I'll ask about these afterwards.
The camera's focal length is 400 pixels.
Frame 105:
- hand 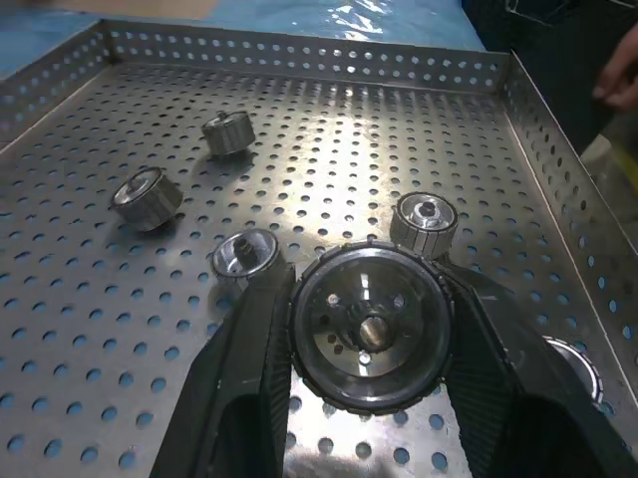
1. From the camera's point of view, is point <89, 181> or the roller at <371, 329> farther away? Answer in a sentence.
Ranking the roller at <371, 329> and point <89, 181> by depth, the farther comes out as point <89, 181>.
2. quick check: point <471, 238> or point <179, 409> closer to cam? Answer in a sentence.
Between point <471, 238> and point <179, 409>, the one that comes first in depth is point <179, 409>.
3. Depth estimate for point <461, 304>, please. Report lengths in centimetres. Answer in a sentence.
The picture puts point <461, 304> at a depth of 8.2 centimetres.
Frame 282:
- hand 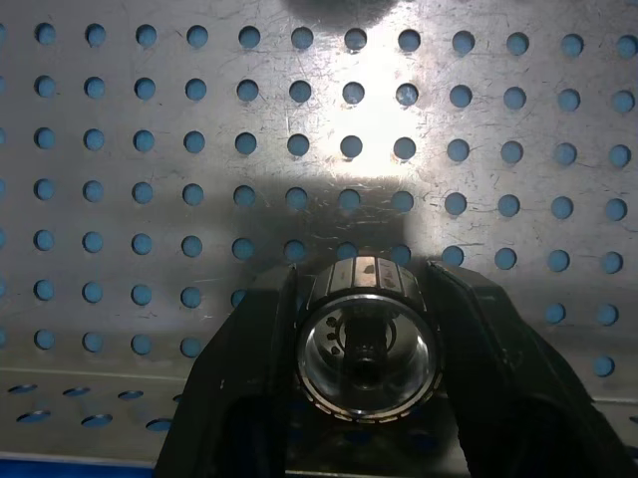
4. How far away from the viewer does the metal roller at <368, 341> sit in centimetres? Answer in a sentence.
In this image, the depth of the metal roller at <368, 341> is roughly 8.8 centimetres.
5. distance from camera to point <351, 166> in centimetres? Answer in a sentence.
Judging by eye, point <351, 166> is 11.2 centimetres from the camera.
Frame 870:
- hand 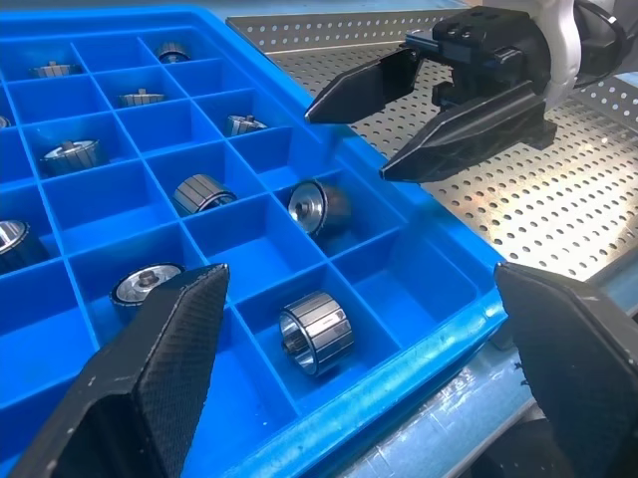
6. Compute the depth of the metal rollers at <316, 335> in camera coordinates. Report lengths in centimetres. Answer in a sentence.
Along the camera's viewing axis, the metal rollers at <316, 335> are 17.6 centimetres out.
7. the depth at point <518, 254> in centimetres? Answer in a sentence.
In camera coordinates, point <518, 254> has a depth of 28.3 centimetres.
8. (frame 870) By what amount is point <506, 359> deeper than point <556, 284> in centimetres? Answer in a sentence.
The depth of point <506, 359> exceeds that of point <556, 284> by 13.8 centimetres.
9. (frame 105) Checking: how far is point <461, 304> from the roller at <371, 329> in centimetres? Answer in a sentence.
Point <461, 304> and the roller at <371, 329> are 2.0 centimetres apart.
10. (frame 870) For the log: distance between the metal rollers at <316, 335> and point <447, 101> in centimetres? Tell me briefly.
Straight-line distance, the metal rollers at <316, 335> to point <447, 101>: 15.8 centimetres.
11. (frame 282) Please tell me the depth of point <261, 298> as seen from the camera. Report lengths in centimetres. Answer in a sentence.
Point <261, 298> lies at roughly 8.8 centimetres from the camera.
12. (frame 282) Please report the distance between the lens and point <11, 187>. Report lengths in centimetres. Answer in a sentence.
Along the camera's viewing axis, point <11, 187> is 11.8 centimetres out.
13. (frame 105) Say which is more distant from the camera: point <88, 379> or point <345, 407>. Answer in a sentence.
Between point <88, 379> and point <345, 407>, the object deeper in the scene is point <88, 379>.
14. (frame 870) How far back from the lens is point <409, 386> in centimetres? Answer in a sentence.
Point <409, 386> sits 14.2 centimetres from the camera.
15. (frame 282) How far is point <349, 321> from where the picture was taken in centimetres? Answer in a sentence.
Measured from the camera, point <349, 321> is 9.3 centimetres away.
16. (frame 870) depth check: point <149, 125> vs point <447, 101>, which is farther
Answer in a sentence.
Of point <149, 125> and point <447, 101>, the camera is farther from point <149, 125>.
